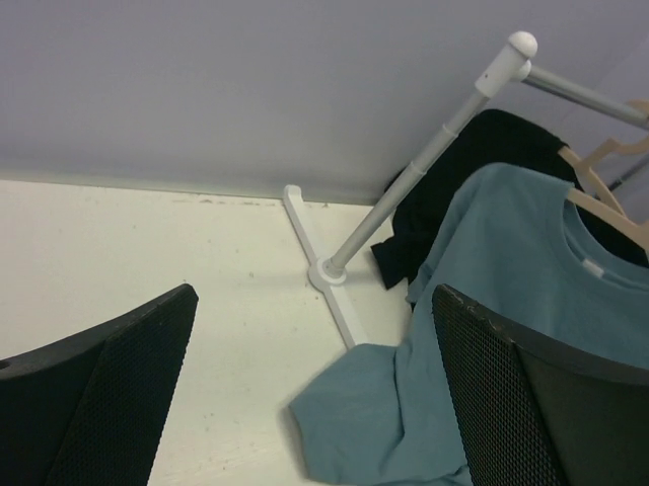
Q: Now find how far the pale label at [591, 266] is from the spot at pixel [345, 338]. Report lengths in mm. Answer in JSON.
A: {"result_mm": 346}
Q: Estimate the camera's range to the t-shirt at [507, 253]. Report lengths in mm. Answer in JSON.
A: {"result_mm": 569}
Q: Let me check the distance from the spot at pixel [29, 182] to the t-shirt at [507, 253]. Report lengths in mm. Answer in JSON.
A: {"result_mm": 674}
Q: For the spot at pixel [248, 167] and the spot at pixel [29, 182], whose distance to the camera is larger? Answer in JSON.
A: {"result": "spot at pixel [248, 167]"}
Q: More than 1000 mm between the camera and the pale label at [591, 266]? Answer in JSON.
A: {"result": false}
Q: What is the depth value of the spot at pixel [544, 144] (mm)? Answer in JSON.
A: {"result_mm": 676}
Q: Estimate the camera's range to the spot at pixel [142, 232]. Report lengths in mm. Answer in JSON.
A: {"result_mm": 562}
